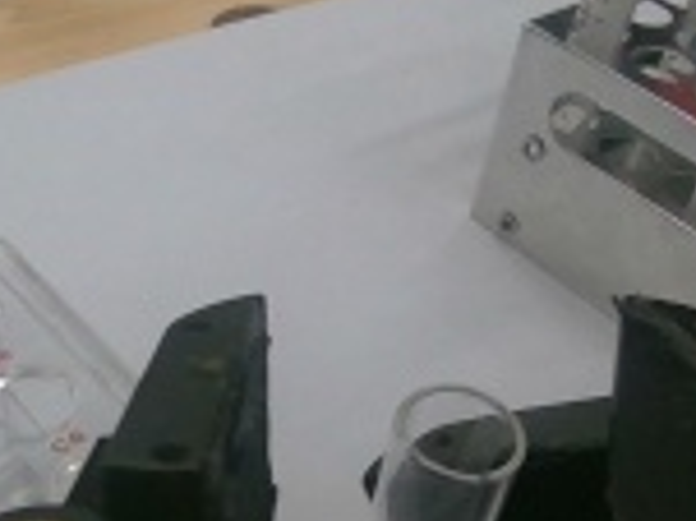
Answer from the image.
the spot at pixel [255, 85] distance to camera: 400 millimeters
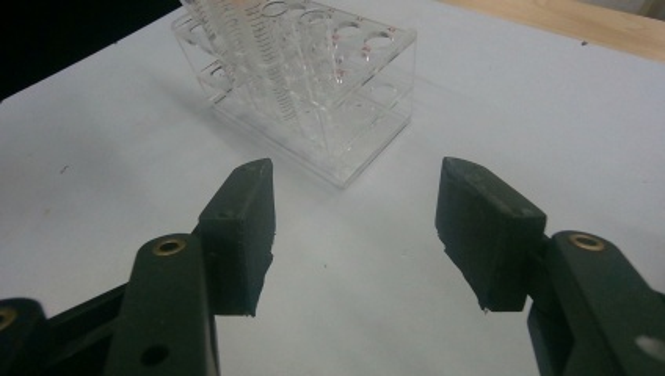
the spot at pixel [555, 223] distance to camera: 197 millimeters
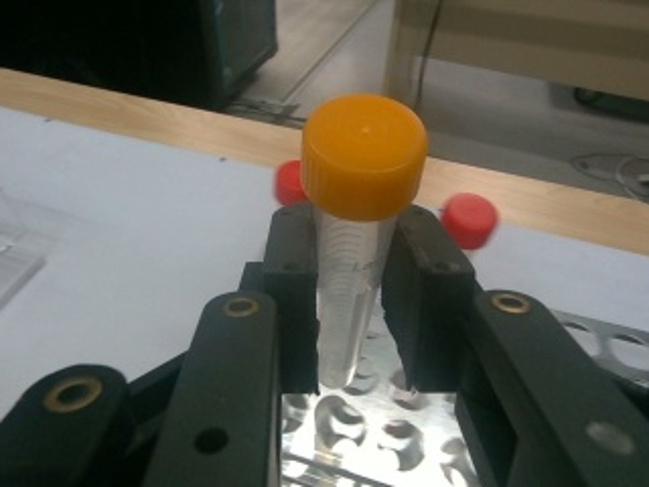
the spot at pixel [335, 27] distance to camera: 2535 millimeters
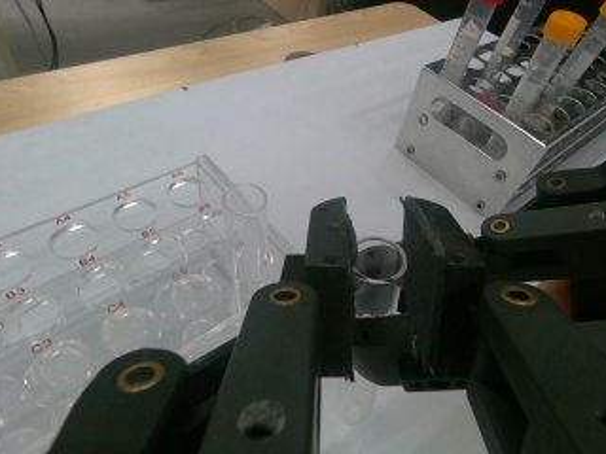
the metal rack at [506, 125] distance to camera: 253 millimeters
